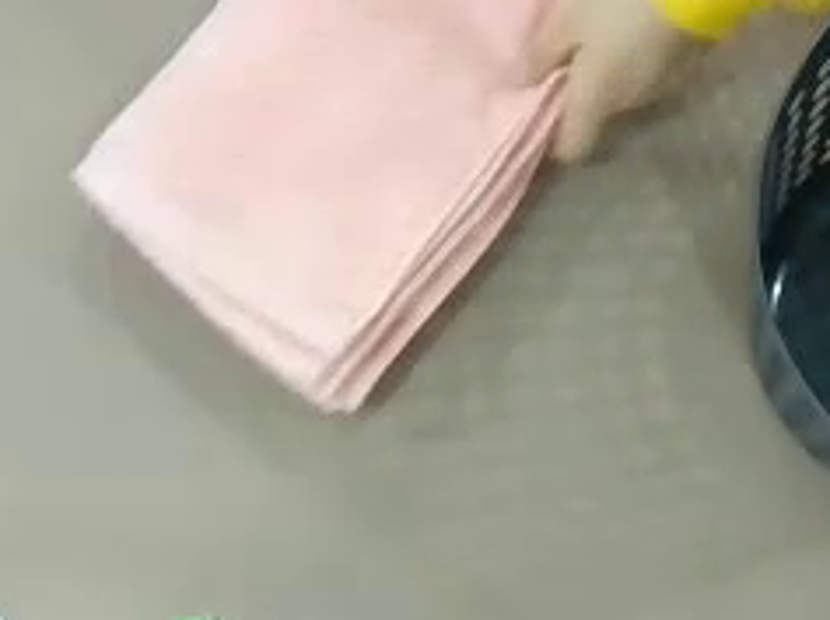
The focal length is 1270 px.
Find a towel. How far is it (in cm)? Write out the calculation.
Position in the image: (334, 148)
Edge pixels: (215, 7), (494, 236)
Apparent span = √((494 - 215)² + (236 - 7)²) = 361 px
Actual span ≈ 19.9 cm
Depth = focal length · actual span / apparent span = 1270 · 19.9 / 361 = 70.0 cm
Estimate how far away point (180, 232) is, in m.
0.642
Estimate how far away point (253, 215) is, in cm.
64.5
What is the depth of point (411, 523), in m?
0.671
